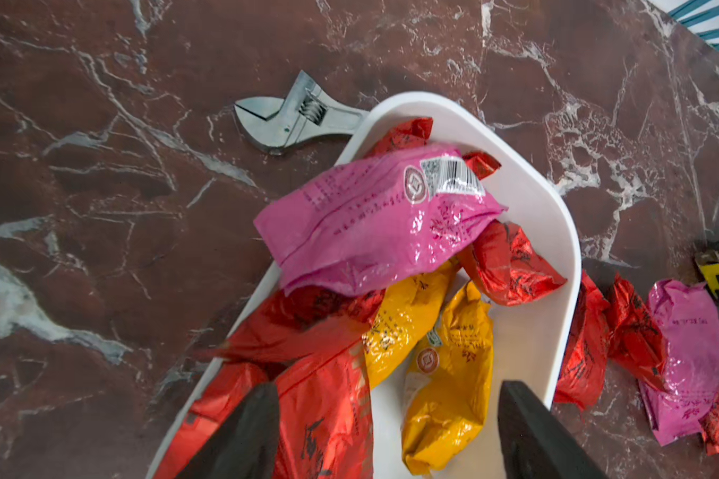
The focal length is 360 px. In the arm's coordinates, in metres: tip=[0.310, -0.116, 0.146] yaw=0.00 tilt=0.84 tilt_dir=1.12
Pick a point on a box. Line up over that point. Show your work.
Box: at (534, 202)
Spot straight below the gripper: (314, 356)
Gap right in the picture ~ 0.143 m
Gap up in the picture ~ 0.081 m
Picture right, in the arm's axes = (cos(yaw), sin(yaw)) = (cos(0.00), sin(0.00)) = (1.000, 0.000)
Picture up, in the arm's axes = (-sin(yaw), cos(yaw)) = (0.000, 1.000)
Move = gap right * picture right + gap up * picture up = 0.143 * (1.000, 0.000) + 0.081 * (0.000, 1.000) = (0.143, 0.081) m
Goal = tip + move = (0.310, -0.116) + (0.143, 0.081) = (0.453, -0.035) m
Length of the move = sqrt(0.143**2 + 0.081**2) = 0.164 m
Lined up already (within 0.02 m)? 0.164 >= 0.02, so no
